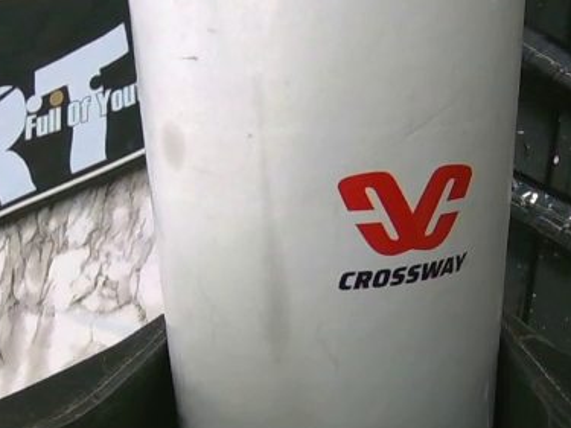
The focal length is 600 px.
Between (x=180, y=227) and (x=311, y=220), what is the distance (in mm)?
21

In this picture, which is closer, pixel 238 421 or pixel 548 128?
pixel 238 421

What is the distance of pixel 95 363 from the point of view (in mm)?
106

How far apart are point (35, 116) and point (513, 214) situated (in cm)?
34.2

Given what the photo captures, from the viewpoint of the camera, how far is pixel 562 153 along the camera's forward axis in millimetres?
328

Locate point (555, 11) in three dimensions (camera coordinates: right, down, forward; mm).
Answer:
(170, -129, 362)

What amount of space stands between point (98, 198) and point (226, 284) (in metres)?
0.366

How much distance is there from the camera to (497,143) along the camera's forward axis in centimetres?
8.6

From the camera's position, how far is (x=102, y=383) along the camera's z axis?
9.7 centimetres

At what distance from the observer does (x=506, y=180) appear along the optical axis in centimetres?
9.3

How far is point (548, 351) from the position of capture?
10.2 centimetres

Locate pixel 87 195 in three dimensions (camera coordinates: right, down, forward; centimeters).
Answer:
(-13.5, -1.2, 43.6)

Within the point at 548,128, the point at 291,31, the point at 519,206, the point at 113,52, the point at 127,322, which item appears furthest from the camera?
the point at 113,52

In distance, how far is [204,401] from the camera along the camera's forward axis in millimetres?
96

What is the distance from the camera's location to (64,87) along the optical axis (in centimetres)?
45.4

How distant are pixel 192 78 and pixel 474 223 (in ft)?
0.146

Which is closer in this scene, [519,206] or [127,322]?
[519,206]

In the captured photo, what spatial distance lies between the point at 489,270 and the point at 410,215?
0.071ft

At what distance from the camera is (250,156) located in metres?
0.079

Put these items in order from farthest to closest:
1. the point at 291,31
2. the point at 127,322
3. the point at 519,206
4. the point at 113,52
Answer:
1. the point at 113,52
2. the point at 127,322
3. the point at 519,206
4. the point at 291,31

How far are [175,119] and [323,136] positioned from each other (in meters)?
0.021

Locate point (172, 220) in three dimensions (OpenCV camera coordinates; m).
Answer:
(-0.016, 0.001, 0.092)
